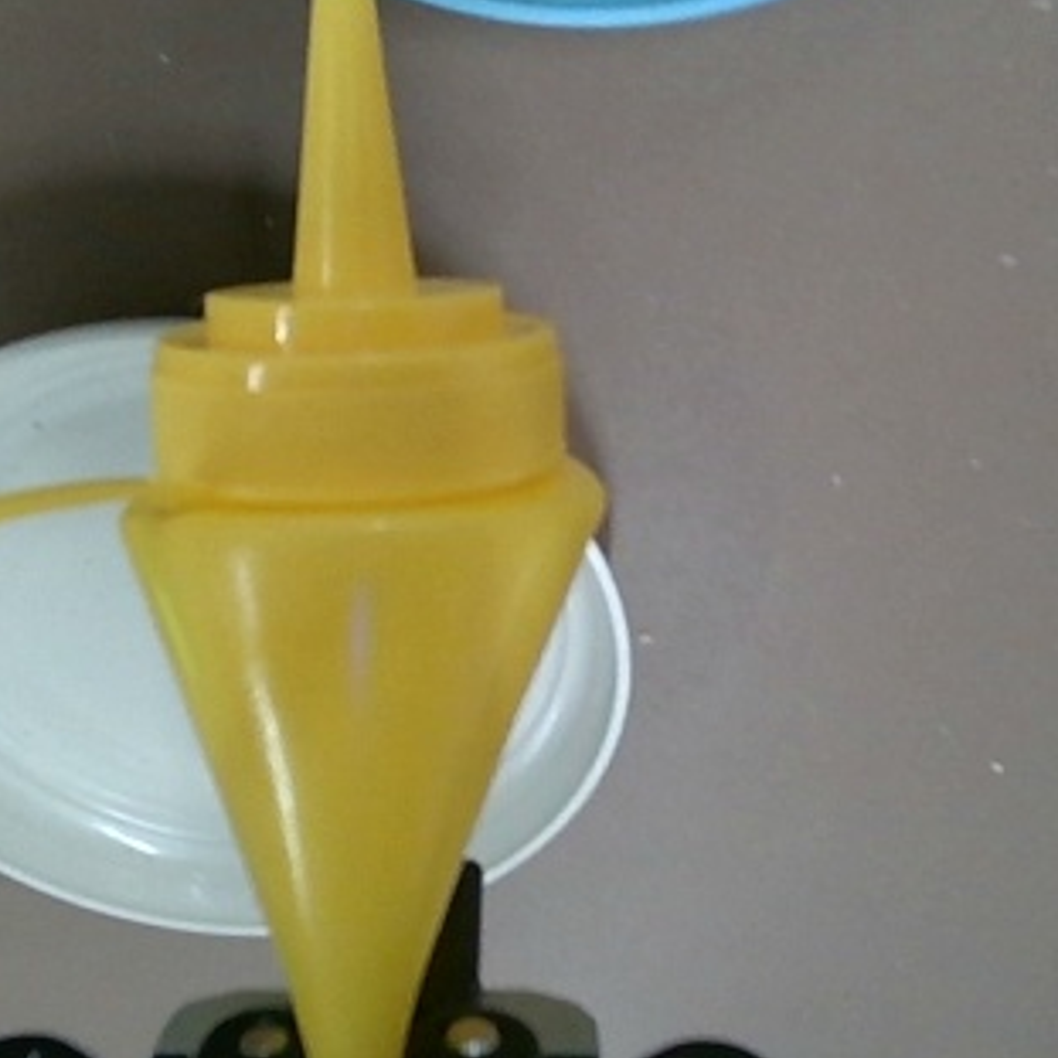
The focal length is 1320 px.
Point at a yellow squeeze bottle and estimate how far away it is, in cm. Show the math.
Location: (362, 525)
Opposite edges: (137, 566), (528, 672)
Size in the image = √((528 − 137)² + (672 − 566)²) = 405 px
Real size ≈ 3.5 cm
Distance from the camera = focal length × real size ÷ size in the image = 1320 × 3.5 ÷ 405 = 11.4 cm
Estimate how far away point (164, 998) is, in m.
0.441
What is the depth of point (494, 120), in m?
0.266
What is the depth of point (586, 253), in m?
0.283
